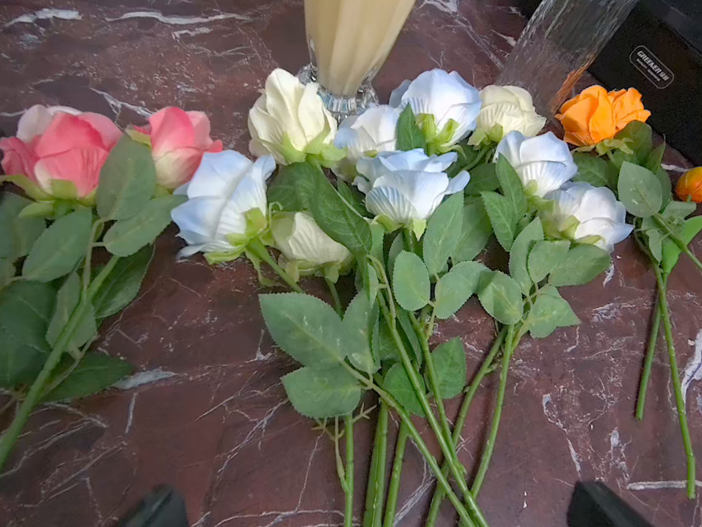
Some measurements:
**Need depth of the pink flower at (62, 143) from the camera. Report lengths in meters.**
Around 0.259 m.

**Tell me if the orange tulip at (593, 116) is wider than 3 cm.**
Yep.

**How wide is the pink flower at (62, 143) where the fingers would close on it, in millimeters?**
Around 57 mm.

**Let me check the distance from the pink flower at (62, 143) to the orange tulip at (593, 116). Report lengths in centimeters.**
Around 48.9 cm.

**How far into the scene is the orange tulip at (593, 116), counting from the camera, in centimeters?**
Around 45.1 cm.

